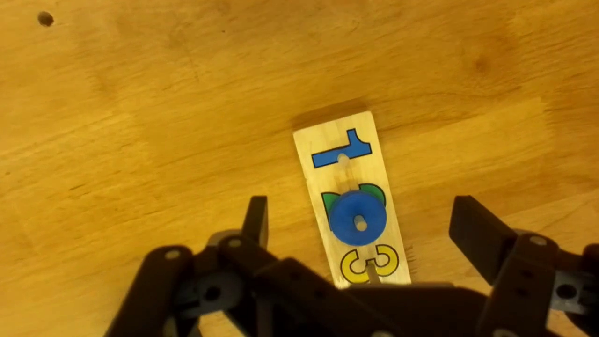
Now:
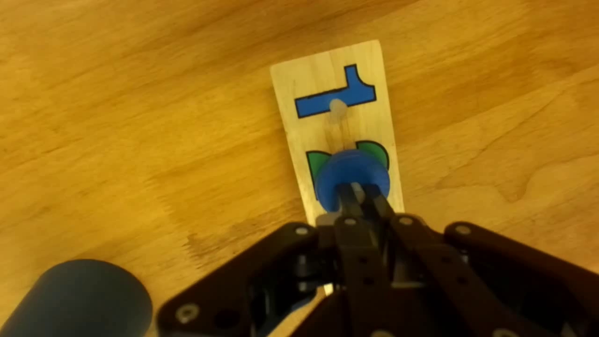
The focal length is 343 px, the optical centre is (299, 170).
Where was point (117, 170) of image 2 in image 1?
[198, 233]
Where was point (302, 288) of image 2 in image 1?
on the gripper
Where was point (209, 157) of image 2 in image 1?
[273, 230]
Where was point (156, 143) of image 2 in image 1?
[232, 215]
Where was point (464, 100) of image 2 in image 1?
[495, 202]
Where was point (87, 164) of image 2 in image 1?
[176, 226]
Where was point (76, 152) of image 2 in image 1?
[169, 216]
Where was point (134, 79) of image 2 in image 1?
[223, 164]
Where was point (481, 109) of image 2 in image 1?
[509, 211]
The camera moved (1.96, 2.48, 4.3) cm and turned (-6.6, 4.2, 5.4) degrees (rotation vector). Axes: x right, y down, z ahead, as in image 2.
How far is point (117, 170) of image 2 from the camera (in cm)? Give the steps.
Match in image 1: (198, 233)
Lens distortion: small
With the camera's turn undone = (198, 233) rotated by (6.6, -4.2, -5.4) degrees = (177, 204)
Parallax in x = 177 - 117 = 60 px
Pixels from centre = 177 - 299 = -122 px
Depth = (focal length * move right - pixels from centre * move ahead) / parallax = (343 * 1.96 - (-122) * 4.3) / 60 = (672.28 - (-524.6)) / 60 = 1196.88 / 60 = 19.9 cm
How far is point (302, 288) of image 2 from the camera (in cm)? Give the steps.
Match in image 1: it moves with the camera, so can't triangulate
Depth: about 12.1 cm
